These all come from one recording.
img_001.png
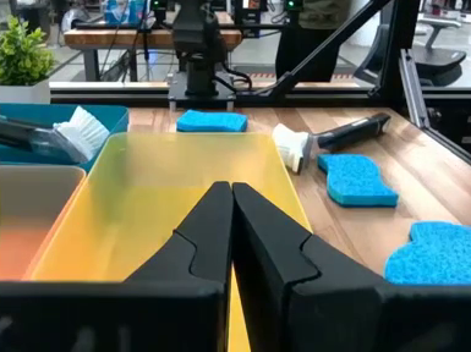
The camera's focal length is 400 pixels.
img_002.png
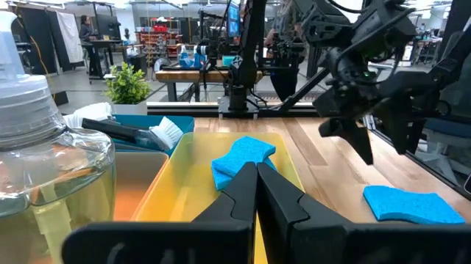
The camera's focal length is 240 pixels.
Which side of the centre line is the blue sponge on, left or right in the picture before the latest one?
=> Right.
